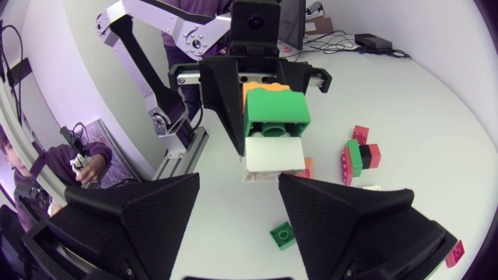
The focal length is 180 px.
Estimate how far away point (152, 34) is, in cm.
137.0
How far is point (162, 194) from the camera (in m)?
0.068
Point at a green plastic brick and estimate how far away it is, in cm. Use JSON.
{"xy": [275, 110], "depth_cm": 8.3}
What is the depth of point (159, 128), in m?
0.371
